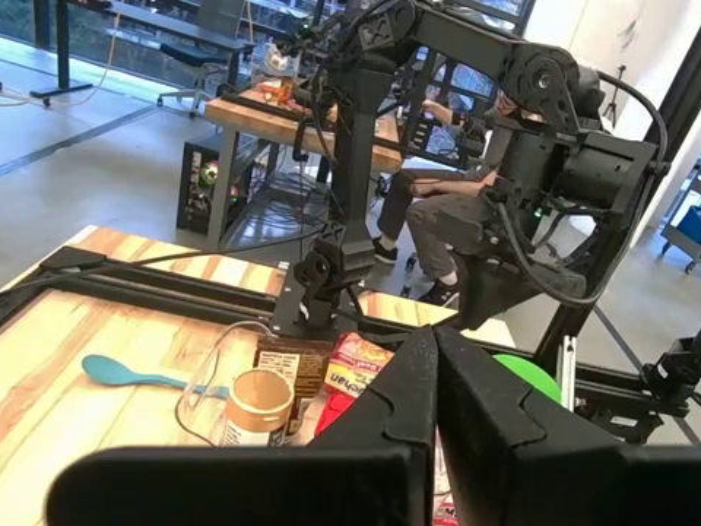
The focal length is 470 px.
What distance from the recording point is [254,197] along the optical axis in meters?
2.772

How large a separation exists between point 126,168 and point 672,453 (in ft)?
11.228

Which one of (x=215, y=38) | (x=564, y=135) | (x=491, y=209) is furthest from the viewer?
(x=215, y=38)

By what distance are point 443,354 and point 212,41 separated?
4.053m

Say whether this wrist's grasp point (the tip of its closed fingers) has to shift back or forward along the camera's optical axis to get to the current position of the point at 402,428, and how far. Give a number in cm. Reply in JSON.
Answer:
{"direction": "back", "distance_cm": 4.7}

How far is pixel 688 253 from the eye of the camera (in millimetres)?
4094

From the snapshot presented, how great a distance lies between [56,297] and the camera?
0.661m

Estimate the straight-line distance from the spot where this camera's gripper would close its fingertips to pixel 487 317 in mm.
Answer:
396

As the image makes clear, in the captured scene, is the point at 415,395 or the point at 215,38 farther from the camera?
the point at 215,38

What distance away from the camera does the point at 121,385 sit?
21.81 inches

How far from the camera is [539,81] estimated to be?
1.327ft

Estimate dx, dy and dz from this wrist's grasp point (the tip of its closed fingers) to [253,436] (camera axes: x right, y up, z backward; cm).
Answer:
(-10.5, -13.2, -31.5)

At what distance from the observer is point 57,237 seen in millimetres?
2241

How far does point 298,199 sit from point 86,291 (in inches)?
90.41

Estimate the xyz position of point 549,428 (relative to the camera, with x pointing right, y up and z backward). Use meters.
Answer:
(0.026, -0.022, -0.059)

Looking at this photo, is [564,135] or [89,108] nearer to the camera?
[564,135]

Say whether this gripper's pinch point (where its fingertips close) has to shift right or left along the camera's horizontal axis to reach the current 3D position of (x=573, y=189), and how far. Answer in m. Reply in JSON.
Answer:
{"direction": "right", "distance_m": 0.180}

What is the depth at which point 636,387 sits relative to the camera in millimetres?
751

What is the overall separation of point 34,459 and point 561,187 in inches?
21.36

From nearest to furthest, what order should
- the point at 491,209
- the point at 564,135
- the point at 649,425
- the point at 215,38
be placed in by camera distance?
the point at 564,135, the point at 491,209, the point at 649,425, the point at 215,38

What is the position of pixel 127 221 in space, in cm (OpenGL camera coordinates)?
(-112.6, 21.2, -252.5)

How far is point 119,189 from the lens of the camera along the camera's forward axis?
2.817 meters

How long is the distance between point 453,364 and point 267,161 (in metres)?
3.140

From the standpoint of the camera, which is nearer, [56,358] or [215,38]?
[56,358]

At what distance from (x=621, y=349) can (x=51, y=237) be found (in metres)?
3.007

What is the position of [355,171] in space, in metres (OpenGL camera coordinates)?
(0.008, 0.116, -0.604)

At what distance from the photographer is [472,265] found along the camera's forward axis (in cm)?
46.5
